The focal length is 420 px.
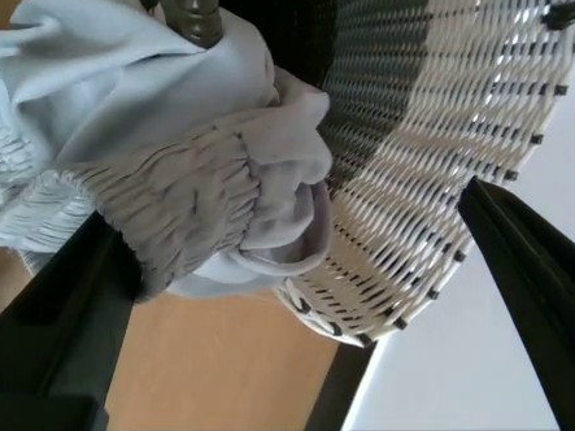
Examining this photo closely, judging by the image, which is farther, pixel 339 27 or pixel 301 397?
pixel 301 397

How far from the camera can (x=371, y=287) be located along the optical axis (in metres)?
0.341

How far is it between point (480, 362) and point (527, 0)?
566mm

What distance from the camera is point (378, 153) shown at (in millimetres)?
428

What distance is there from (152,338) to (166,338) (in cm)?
2.4

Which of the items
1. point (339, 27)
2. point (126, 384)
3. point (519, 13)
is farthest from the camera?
point (126, 384)

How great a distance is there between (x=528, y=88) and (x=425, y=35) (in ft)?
0.379

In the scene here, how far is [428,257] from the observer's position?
1.086 ft

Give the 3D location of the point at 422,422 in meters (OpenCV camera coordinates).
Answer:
(0.235, 0.361, 0.739)

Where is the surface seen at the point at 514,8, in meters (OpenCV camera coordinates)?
(0.175, -0.160, 0.322)

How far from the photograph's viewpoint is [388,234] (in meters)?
0.372

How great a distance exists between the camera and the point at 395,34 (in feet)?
1.375

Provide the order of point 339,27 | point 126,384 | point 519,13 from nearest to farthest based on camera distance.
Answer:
point 519,13 < point 339,27 < point 126,384

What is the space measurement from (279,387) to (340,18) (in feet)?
2.382

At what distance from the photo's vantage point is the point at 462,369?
717mm

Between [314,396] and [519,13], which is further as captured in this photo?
[314,396]

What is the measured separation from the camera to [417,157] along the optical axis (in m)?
0.392

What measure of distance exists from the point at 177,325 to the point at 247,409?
0.905 feet

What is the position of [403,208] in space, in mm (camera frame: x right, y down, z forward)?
(103, -6, 378)

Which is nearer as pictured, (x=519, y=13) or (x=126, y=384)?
(x=519, y=13)

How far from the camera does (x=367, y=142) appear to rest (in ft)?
1.456

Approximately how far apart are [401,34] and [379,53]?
32 mm

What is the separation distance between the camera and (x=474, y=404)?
681 mm
